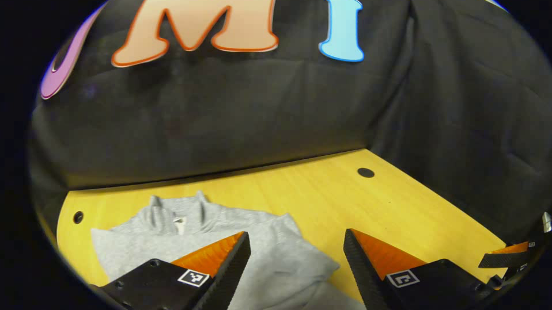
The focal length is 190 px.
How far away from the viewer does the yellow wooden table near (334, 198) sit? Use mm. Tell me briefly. Its depth is about 365 millimeters.
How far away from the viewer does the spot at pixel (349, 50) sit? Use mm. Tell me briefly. Its depth is about 350 millimeters.
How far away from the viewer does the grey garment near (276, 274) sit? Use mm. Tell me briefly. Its depth is about 190 millimeters.
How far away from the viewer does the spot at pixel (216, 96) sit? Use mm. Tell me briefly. Its depth is about 324 millimeters.
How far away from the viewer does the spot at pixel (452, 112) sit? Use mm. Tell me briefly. Its depth is about 346 millimeters.
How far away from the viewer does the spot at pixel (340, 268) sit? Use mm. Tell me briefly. Its depth is about 208 millimeters.
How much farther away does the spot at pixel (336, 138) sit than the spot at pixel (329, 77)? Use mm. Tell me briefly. 95 millimeters.
